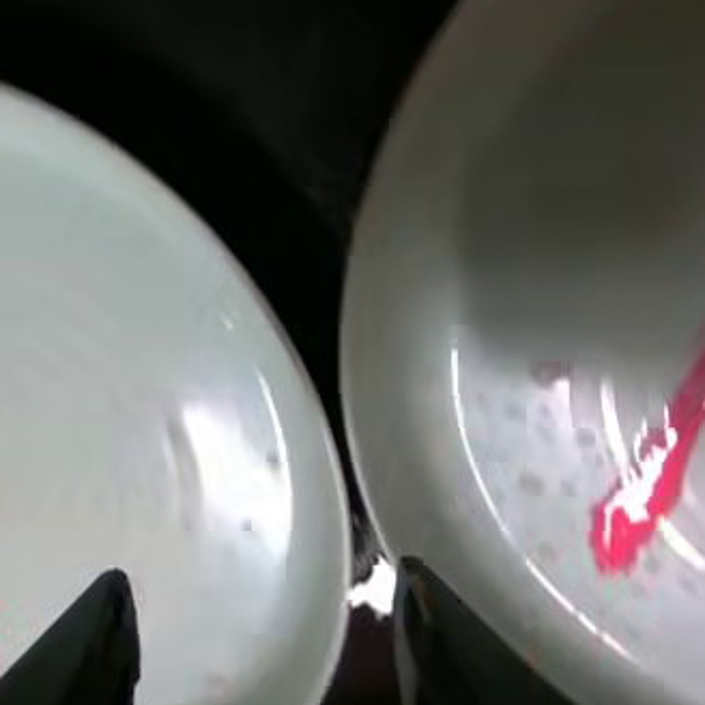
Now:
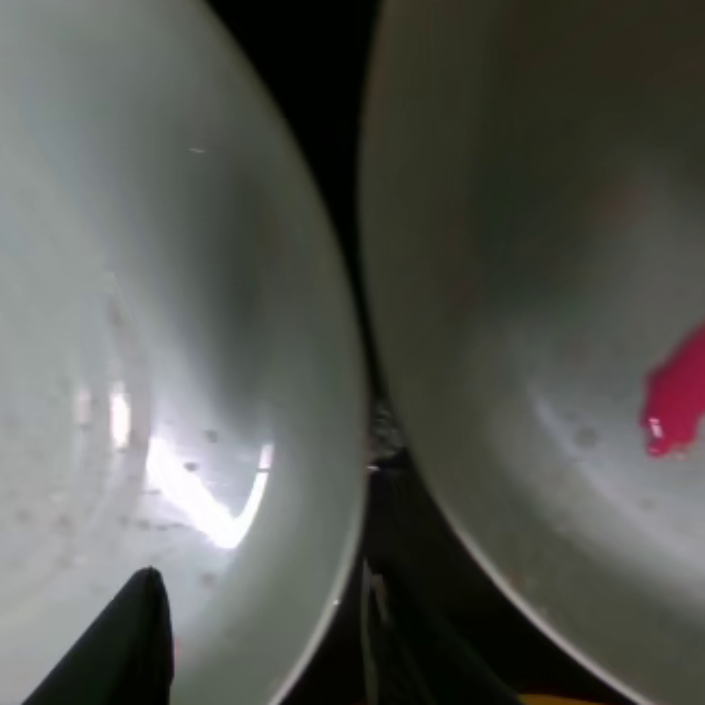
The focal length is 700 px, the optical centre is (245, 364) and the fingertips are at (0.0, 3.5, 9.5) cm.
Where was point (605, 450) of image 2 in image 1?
[562, 565]
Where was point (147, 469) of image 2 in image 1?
[197, 548]
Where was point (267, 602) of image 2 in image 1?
[289, 663]
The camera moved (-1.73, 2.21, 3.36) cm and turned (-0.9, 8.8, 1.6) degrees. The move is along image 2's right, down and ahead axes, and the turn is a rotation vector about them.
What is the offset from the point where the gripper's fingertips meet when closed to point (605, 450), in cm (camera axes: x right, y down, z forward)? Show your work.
Match in image 1: (562, 565)
Lens distortion: small
Corrected for the turn = (562, 565) rotated by (0.9, -8.8, -1.6) degrees = (444, 536)
Disparity in x = 444 − 605 = -161 px
Pixels from centre = 444 − 245 = 199 px
Depth = (focal length × move right − pixels from centre × move ahead) ÷ disparity = (700 × (-1.73) − 199 × 3.36) ÷ (-161) = (-1211 − 668.64) ÷ (-161) = -1879.64 ÷ (-161) = 11.7 cm
Right of the camera = (x − centre x) × depth ÷ focal length = (605 − 245) × 11.7 ÷ 700 = 6.0 cm
Down from the camera = (y − centre y) × depth ÷ focal length = (450 − 364) × 11.7 ÷ 700 = 1.4 cm
Offset = (right, down, depth) − fingertips = (6.0, 1.4, 11.7) − (0.0, 3.5, 9.5) = (6.0, -2.1, 2.2) cm
Between the fingers? no
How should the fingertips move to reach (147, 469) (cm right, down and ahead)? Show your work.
Match in image 1: (197, 548)
Lens distortion: small
Corrected for the turn = (197, 548) rotated by (0.9, -8.8, -1.6) degrees = (93, 543)
Disparity in y = 543 − 469 = 74 px
Pixels from centre = 543 − 364 = 179 px
Depth = (focal length × move down − pixels from centre × move ahead) ÷ disparity = (700 × 2.21 − 179 × 3.36) ÷ 74 = (1547 − 601.44) ÷ 74 = 945.56 ÷ 74 = 12.8 cm
Right of the camera = (x − centre x) × depth ÷ focal length = (147 − 245) × 12.8 ÷ 700 = -1.8 cm
Down from the camera = (y − centre y) × depth ÷ focal length = (469 − 364) × 12.8 ÷ 700 = 1.9 cm
Offset = (right, down, depth) − fingertips = (-1.8, 1.9, 12.8) − (0.0, 3.5, 9.5) = (-1.8, -1.6, 3.3) cm
Between the fingers? no
